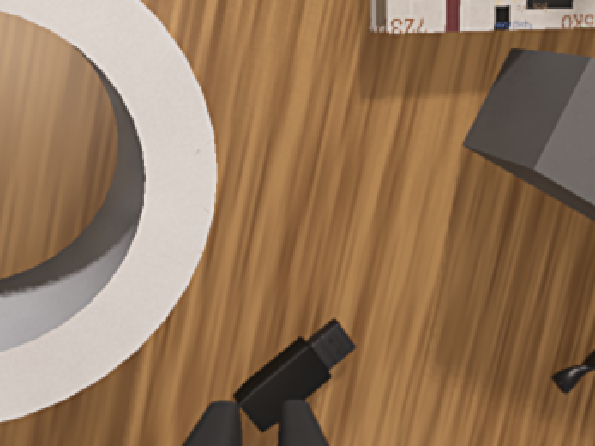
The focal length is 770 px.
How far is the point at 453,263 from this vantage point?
10.70 inches

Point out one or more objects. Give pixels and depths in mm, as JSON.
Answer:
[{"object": "plug", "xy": [294, 374], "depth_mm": 252}]

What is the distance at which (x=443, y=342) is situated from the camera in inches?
11.00

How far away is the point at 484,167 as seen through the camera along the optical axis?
0.871 feet

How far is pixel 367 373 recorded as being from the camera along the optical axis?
0.271 m

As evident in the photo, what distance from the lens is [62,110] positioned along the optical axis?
21.2 cm

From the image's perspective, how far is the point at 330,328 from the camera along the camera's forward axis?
0.836 ft

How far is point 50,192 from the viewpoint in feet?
0.714

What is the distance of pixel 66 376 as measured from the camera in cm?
18.3
